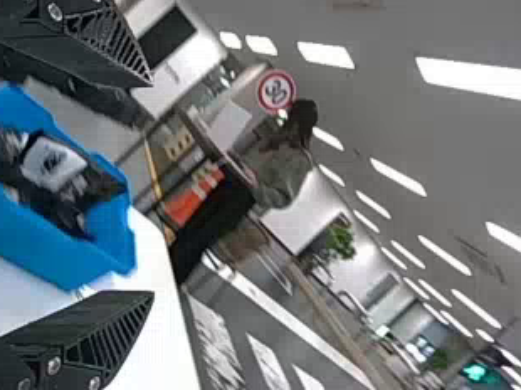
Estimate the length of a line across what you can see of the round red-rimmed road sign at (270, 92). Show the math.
Physical span: about 44.3 cm
Edge pixels: (257, 100), (294, 81)
Apparent span = sqrt((294 - 257)^2 + (100 - 81)^2) = 42 px
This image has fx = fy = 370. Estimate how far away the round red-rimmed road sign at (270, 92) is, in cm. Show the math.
Depth = focal length * physical span / apparent span = 370 * 44.3 / 42 = 390.3 cm
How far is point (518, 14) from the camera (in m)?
2.103
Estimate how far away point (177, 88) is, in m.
6.956
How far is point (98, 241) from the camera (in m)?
0.518
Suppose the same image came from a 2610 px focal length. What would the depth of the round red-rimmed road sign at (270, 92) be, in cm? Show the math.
Depth = focal length * physical span / apparent span = 2610 * 44.3 / 42 = 2752.9 cm
